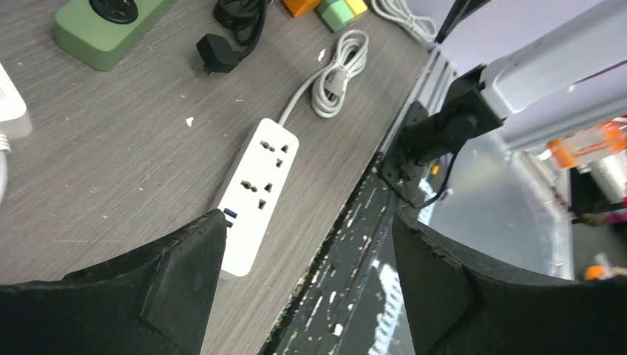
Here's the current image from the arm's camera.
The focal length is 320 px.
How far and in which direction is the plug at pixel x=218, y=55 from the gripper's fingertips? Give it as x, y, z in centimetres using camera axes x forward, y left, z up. [15.9, 8.9, 13.9]
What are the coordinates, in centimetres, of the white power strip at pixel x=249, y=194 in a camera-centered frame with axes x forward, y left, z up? [29.4, 5.8, -1.3]
